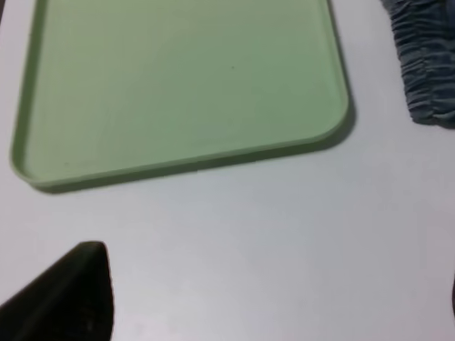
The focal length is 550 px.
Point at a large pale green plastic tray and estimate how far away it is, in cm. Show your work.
Position in the image: (184, 51)
Edges: (28, 55), (338, 55)
Apparent size = 338 - 28 = 310 px
True size ~ 26.4 cm
Distance from the camera = focal length * true size / apparent size = 550 * 26.4 / 310 = 46.8 cm
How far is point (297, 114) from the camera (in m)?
0.417
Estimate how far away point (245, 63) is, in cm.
44.8
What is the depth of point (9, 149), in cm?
43.6
